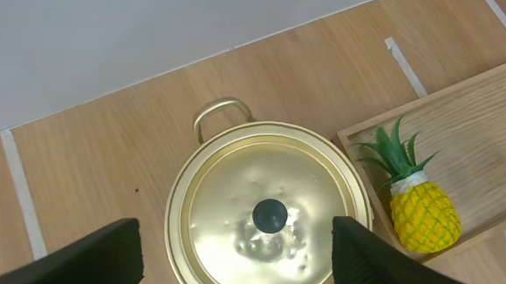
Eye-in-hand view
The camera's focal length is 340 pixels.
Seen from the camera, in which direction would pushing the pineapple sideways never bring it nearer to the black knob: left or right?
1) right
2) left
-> 1
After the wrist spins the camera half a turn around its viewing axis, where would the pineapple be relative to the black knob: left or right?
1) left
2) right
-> 1
